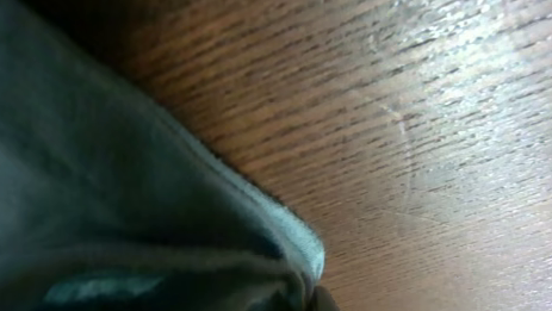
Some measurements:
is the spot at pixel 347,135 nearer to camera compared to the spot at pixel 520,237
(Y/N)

Y

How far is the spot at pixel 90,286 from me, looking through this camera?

About 3.2 inches

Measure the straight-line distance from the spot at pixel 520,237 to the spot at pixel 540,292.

About 1.9 inches

